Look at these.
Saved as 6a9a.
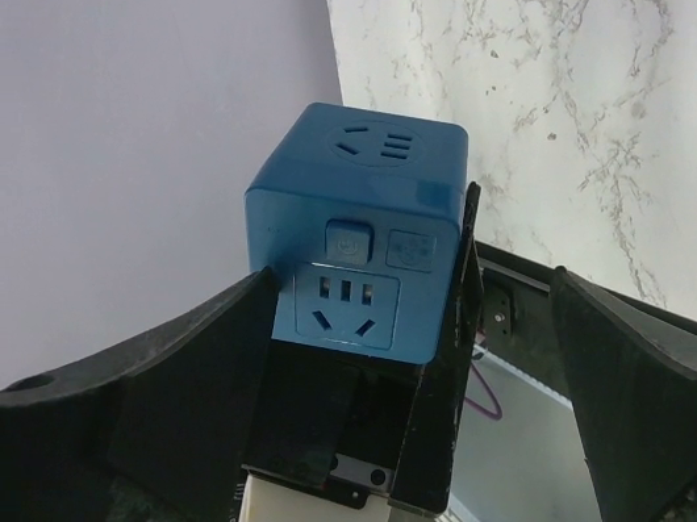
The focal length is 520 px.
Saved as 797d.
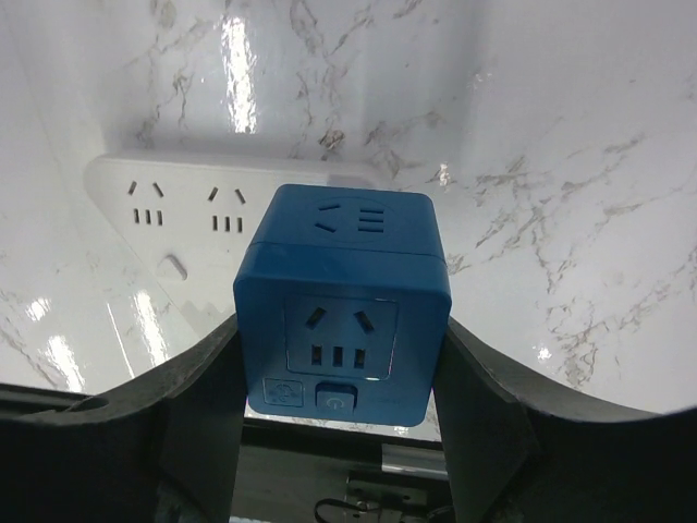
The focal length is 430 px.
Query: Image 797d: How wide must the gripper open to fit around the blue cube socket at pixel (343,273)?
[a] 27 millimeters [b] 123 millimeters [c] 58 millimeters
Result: c
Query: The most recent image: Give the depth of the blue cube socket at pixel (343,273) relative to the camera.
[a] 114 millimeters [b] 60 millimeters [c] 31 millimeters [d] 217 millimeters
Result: a
